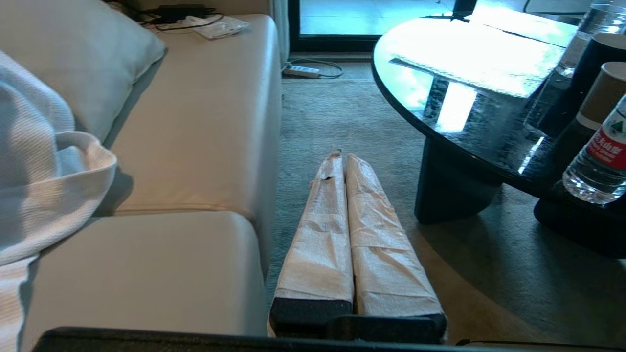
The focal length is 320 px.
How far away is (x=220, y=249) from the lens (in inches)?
15.09

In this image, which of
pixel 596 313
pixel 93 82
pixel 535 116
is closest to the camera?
pixel 93 82

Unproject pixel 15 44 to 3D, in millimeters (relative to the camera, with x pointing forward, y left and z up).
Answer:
(432, 400, 188)

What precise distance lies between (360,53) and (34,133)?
1728 millimetres

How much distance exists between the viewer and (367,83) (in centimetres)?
157.2

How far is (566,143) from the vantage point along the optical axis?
1.709 feet

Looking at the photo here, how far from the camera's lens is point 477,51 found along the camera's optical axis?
78.0 centimetres

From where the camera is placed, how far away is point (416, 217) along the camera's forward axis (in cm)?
93.7

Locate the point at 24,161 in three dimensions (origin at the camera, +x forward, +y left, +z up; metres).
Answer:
(0.367, 0.331, 0.025)

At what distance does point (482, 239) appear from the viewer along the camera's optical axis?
2.966ft

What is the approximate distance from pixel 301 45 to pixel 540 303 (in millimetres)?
1652

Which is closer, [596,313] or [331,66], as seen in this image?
[596,313]

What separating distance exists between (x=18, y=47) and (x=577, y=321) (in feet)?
3.877

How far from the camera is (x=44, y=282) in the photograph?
0.333 m

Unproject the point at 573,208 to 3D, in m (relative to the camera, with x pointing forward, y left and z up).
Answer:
(0.426, -0.356, -0.035)

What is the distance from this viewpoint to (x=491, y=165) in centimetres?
48.3

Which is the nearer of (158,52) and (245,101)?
(245,101)

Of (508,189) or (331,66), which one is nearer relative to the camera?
(508,189)

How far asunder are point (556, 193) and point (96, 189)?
62.0 cm

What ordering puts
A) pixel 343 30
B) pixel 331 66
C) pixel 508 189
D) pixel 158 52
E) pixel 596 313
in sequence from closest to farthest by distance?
pixel 158 52 → pixel 596 313 → pixel 508 189 → pixel 331 66 → pixel 343 30

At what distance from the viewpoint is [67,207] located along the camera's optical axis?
38.8 cm

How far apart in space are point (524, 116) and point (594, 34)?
0.225 metres

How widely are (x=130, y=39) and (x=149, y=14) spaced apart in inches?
14.34
